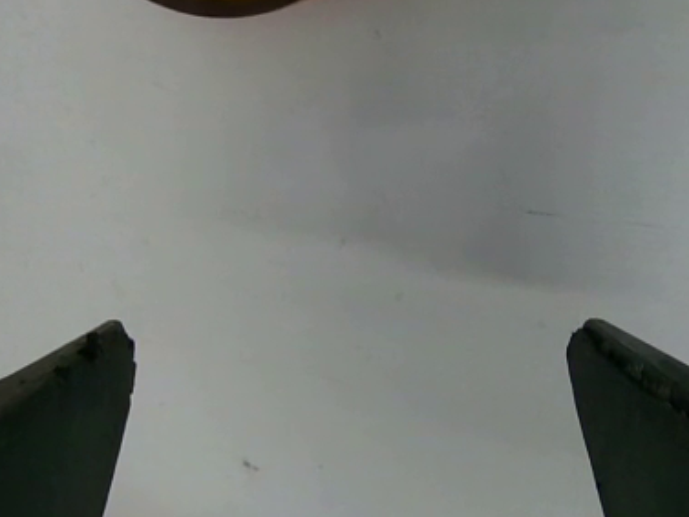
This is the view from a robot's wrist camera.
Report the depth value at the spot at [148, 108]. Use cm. 28.4
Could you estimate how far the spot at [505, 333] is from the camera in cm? 26.8
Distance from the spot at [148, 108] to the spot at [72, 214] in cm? 7.7
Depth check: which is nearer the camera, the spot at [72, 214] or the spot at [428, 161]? spot at [428, 161]
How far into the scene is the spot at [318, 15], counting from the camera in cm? 23.7
